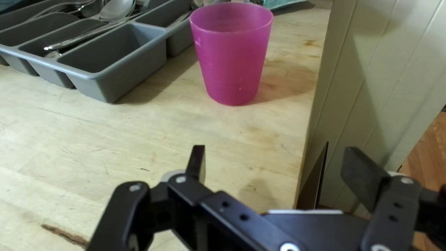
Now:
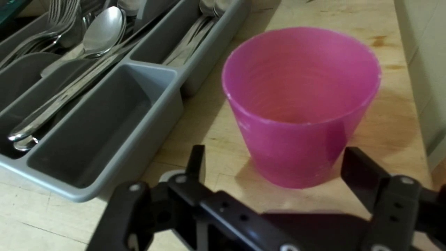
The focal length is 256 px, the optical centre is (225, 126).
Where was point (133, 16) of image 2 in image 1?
[141, 5]
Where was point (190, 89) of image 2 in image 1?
[173, 49]
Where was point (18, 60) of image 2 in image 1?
[51, 14]
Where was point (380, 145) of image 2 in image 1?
[289, 91]
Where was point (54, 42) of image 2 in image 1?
[78, 9]
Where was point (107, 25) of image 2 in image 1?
[121, 3]
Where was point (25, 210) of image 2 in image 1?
[42, 102]
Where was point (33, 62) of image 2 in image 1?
[62, 18]
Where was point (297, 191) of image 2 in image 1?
[229, 107]
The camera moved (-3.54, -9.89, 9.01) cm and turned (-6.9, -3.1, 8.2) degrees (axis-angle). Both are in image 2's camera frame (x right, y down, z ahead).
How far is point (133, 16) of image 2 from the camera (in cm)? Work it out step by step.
Match in image 1: (141, 5)
Lens distortion: small
Corrected for the turn = (141, 5) rotated by (6.9, 3.1, -8.2) degrees = (132, -19)
Disparity in y = -19 - 16 = -35 px
Pixels from centre = -19 - 126 = -145 px
Depth = (focal length * move down - pixels from centre * move ahead) / disparity = (256 * (-9.89) - (-145) * 9.01) / (-35) = (-2531.84 - (-1306.45)) / (-35) = -1225.39 / (-35) = 35.0 cm
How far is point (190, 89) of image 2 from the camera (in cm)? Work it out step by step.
Match in image 1: (173, 49)
Lens distortion: small
Corrected for the turn = (173, 49) rotated by (6.9, 3.1, -8.2) degrees = (172, 23)
Disparity in y = 23 - 89 = -66 px
Pixels from centre = 23 - 126 = -103 px
Depth = (focal length * move down - pixels from centre * move ahead) / disparity = (256 * (-9.89) - (-103) * 9.01) / (-66) = (-2531.84 - (-928.03)) / (-66) = -1603.81 / (-66) = 24.3 cm
